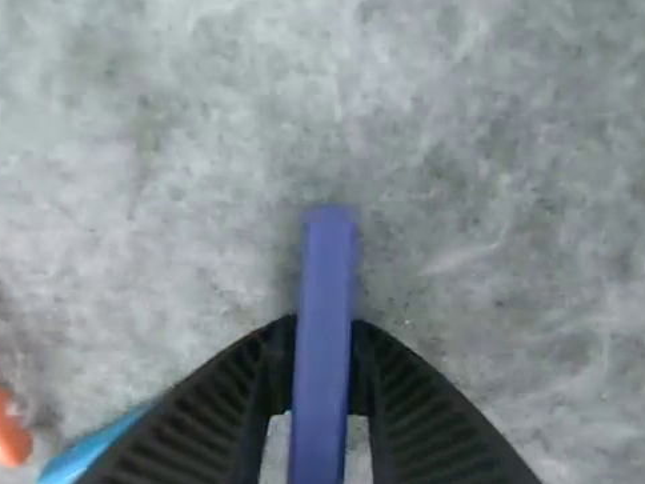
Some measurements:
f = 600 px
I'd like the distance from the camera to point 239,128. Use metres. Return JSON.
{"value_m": 0.106}

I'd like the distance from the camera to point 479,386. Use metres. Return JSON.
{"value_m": 0.121}

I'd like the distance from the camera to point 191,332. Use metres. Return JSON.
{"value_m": 0.121}

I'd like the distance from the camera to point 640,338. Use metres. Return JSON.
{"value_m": 0.117}

